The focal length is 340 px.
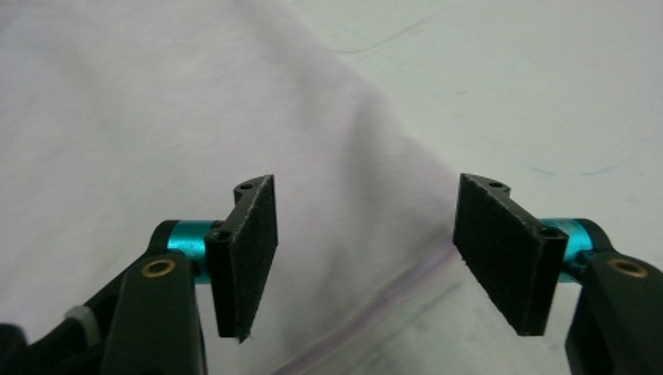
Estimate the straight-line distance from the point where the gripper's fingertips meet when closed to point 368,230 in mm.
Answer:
34

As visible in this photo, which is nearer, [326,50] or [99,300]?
[99,300]

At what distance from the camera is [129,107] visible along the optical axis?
0.641ft

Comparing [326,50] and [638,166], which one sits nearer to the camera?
[638,166]

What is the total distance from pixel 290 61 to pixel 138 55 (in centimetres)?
10.4

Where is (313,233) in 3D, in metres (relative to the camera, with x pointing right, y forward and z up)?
(-0.007, 0.144, -0.020)

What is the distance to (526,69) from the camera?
18.3 cm

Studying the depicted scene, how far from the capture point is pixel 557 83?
177 millimetres

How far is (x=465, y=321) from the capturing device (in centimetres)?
12.3

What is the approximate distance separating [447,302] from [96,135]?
7.74 inches

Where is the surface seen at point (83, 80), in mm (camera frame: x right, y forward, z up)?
(-156, 212, 67)

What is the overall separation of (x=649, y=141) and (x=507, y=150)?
0.06m

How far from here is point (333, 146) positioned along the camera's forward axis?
0.17 meters

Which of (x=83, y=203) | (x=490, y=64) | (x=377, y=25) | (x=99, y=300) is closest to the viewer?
(x=99, y=300)

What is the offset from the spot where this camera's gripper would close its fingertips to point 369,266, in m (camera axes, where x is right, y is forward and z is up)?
(0.007, 0.024, -0.025)

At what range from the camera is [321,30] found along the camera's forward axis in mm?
215

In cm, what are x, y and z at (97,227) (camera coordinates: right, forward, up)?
(-10.7, 15.5, -1.9)

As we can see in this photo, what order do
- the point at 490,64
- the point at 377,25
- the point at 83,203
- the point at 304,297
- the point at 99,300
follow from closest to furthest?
1. the point at 99,300
2. the point at 304,297
3. the point at 83,203
4. the point at 490,64
5. the point at 377,25

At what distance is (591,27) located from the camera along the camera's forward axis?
0.20 metres

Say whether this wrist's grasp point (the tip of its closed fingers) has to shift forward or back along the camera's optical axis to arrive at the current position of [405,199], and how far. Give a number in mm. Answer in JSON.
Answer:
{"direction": "forward", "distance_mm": 38}

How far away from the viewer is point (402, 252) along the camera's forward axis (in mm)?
138

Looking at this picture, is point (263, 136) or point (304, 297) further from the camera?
point (263, 136)

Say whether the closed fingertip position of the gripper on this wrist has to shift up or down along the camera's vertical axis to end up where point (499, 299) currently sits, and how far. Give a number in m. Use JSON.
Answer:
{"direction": "down", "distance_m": 0.020}

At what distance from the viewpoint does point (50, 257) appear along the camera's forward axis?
5.89 inches

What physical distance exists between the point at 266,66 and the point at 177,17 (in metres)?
0.09

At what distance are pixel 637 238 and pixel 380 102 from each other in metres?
0.12

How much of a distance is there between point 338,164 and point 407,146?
35 millimetres
